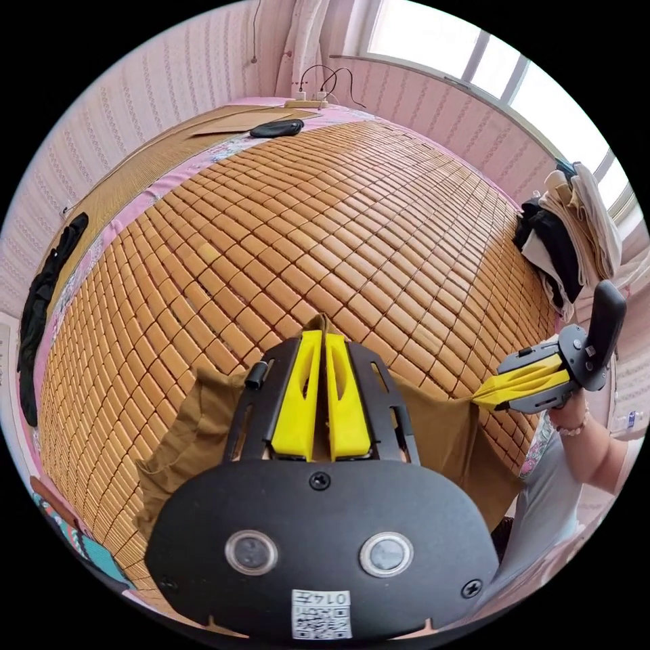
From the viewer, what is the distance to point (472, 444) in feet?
0.581

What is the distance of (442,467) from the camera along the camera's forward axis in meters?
0.172

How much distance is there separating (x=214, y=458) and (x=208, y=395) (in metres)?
0.070

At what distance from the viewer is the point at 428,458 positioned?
17.5 centimetres

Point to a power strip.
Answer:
(305,103)

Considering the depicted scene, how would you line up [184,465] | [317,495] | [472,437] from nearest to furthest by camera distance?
[317,495] < [184,465] < [472,437]

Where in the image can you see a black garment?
(40, 305)

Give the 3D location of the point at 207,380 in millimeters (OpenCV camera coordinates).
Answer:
(-130, 52, 179)

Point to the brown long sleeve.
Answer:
(196,420)

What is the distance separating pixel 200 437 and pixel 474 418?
33.0 centimetres

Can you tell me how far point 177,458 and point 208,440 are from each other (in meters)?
0.052

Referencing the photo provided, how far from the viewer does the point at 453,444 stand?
7.06 inches

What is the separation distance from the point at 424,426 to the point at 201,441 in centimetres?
24.9

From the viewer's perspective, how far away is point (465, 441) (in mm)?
180

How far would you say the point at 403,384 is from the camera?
0.192 meters

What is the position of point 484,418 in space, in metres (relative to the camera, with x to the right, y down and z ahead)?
(0.216, 0.118, 0.193)

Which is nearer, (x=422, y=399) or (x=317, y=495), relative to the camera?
(x=317, y=495)

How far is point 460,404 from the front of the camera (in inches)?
7.54

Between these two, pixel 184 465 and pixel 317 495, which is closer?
pixel 317 495

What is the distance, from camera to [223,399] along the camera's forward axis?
0.178 metres
